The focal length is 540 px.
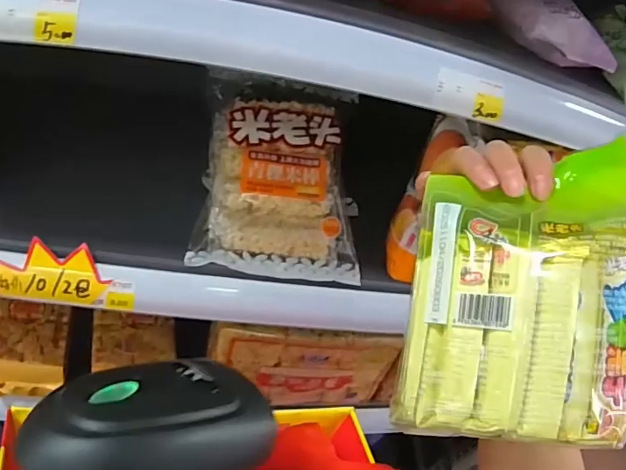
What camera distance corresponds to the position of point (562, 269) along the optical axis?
0.816ft

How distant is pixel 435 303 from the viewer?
0.912ft

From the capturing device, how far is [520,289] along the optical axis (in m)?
0.255

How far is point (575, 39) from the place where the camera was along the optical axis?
401mm

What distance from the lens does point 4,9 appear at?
26.1 centimetres

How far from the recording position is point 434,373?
0.902ft

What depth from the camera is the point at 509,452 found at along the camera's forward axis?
13.33 inches

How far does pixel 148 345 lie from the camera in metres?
0.640

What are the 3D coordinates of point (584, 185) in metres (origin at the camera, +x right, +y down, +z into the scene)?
(0.154, -0.027, 0.274)

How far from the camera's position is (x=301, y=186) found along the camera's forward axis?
1.647 feet
